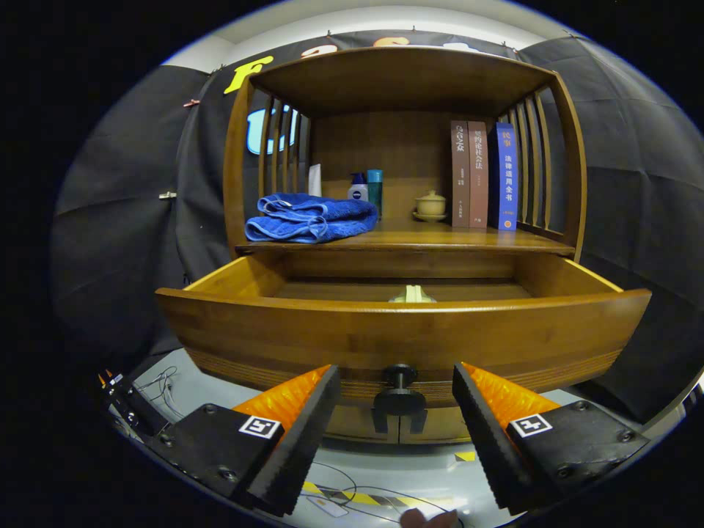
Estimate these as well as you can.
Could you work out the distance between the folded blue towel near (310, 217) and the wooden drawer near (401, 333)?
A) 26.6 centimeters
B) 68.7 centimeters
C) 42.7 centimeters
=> A) 26.6 centimeters
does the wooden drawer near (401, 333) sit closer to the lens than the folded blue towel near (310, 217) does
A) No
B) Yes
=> B) Yes
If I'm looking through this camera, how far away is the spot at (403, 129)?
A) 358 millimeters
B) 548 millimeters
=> B) 548 millimeters
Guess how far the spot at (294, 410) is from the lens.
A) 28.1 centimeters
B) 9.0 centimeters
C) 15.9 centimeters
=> B) 9.0 centimeters
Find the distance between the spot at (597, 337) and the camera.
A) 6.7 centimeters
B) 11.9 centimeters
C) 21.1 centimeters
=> B) 11.9 centimeters
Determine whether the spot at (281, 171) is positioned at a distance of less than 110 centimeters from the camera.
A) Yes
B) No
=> A) Yes
